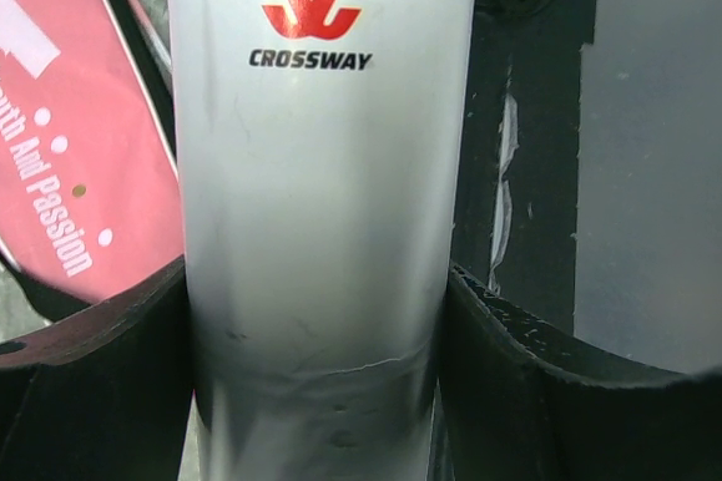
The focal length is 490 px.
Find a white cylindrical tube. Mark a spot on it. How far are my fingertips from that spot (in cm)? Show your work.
Where the fingertips would meet: pixel (324, 265), depth ≈ 14.9 cm
White cylindrical tube: pixel (322, 20), depth ≈ 7.8 cm
Ahead = object depth - fingertip depth = 7.8 - 14.9 = -7.1 cm
Right of the fingertips ≈ 0.2 cm
Down from the fingertips ≈ -4.8 cm
Straight-line distance = √(ahead² + right² + down²) = √((-7.1)² + 0.2² + (-4.8)²) = 8.6 cm
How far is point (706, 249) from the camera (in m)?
0.317
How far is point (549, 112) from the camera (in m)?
0.343
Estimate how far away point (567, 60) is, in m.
0.354
